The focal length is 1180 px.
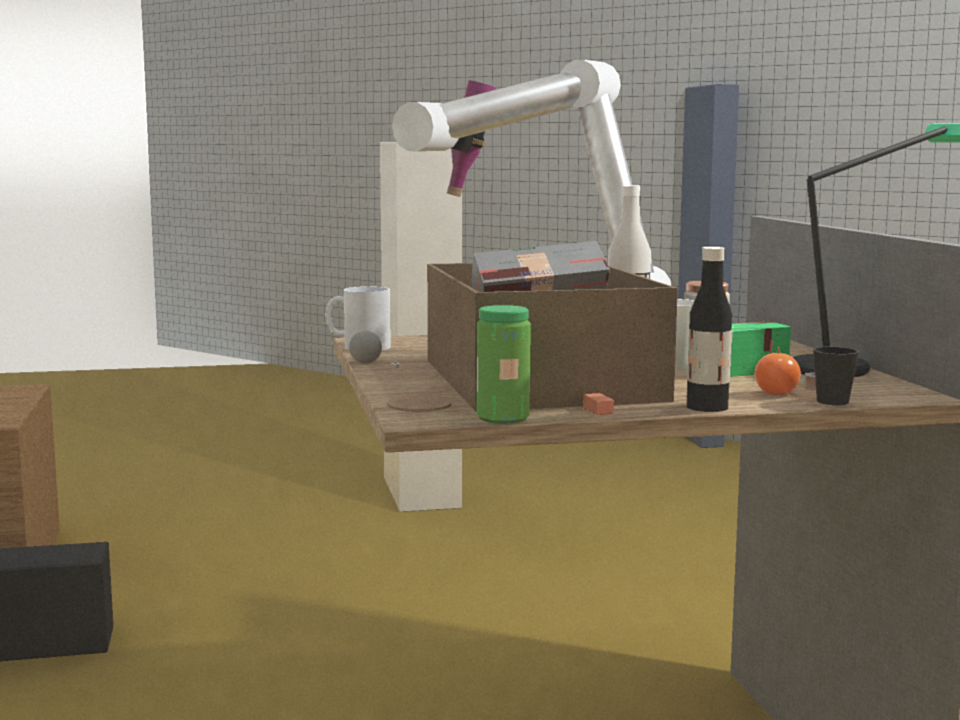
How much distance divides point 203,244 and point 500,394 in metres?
5.13

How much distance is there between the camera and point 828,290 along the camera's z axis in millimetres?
2135

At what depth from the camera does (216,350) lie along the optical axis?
6503 millimetres

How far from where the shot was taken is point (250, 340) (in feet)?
20.74

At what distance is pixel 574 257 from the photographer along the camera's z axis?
1.81 metres

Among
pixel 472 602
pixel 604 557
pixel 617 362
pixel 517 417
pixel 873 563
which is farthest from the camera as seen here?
pixel 604 557

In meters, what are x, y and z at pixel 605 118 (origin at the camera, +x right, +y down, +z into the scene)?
(0.237, -0.456, 2.221)

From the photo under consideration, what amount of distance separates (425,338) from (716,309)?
0.78 meters

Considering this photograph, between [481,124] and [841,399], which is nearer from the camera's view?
[841,399]

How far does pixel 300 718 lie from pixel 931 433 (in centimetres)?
137.1

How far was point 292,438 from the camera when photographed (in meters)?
4.69

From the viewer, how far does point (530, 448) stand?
454.5cm

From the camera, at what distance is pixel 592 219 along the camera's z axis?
16.149 feet

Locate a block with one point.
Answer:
(598, 404)

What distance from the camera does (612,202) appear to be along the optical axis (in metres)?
2.23

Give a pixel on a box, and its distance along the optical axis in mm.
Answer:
[541, 268], 1791 mm

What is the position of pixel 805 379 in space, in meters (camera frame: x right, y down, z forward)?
(0.510, 0.031, 1.846)

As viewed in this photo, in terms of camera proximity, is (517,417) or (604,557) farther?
(604,557)

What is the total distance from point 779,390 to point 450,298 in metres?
0.52
